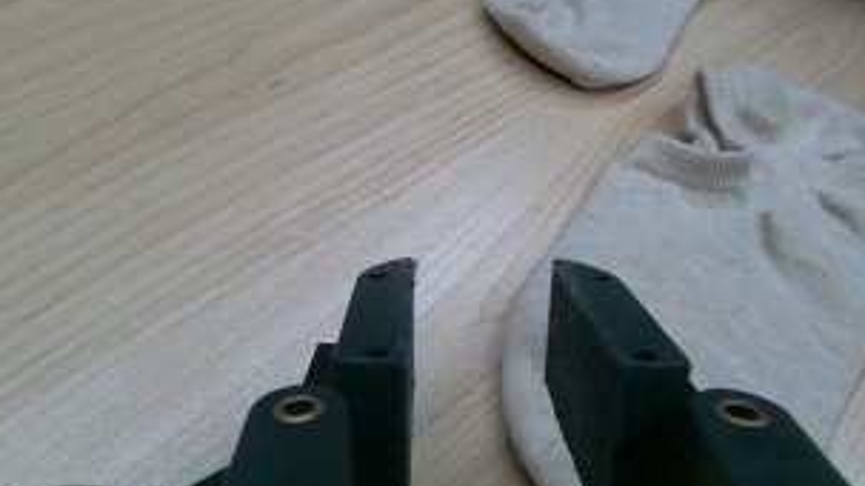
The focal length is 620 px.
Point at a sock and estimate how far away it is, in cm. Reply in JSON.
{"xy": [749, 224], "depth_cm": 17.9}
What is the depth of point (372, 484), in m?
0.079
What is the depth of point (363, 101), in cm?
20.4
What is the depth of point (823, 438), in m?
0.148
